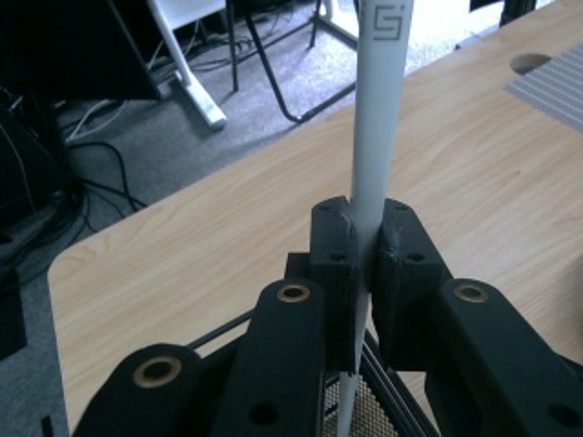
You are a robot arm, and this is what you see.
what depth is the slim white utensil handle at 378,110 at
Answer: 7.5 centimetres
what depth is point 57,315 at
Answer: 35.3 centimetres
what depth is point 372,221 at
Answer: 9.1 centimetres
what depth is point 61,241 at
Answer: 136.2 centimetres
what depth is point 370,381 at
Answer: 24.5 centimetres
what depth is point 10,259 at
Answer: 126.4 centimetres
